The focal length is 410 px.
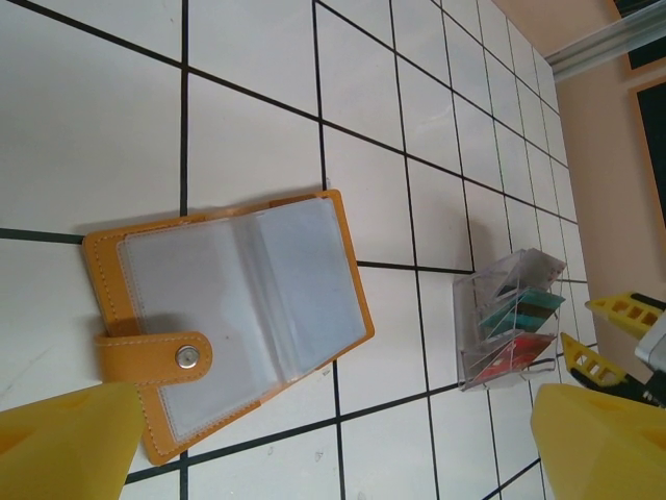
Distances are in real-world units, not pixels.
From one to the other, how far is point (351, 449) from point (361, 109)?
9.69 inches

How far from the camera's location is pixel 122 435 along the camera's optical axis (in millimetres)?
88

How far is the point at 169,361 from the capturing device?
0.563 feet

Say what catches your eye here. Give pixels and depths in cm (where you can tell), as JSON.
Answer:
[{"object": "card holder", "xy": [234, 311], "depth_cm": 21.0}, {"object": "clear box", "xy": [510, 318]}]

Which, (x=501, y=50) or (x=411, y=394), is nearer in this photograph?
(x=411, y=394)

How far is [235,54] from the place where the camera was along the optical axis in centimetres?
24.7

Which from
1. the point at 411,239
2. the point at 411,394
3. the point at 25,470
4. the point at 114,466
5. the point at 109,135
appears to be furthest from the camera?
the point at 411,239

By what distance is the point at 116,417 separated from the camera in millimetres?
86

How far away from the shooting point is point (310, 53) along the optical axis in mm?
294

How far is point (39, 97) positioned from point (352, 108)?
0.206m

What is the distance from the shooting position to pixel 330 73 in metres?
0.305

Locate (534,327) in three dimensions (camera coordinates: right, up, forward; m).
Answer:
(0.186, -0.069, 0.375)

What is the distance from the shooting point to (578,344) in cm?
33.0

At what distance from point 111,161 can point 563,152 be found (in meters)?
0.739

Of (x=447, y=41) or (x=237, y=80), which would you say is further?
(x=447, y=41)

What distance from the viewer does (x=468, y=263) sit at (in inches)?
15.96

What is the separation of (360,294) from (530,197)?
0.384 m

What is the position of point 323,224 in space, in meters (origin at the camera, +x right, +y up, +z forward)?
(-0.005, 0.017, 0.258)
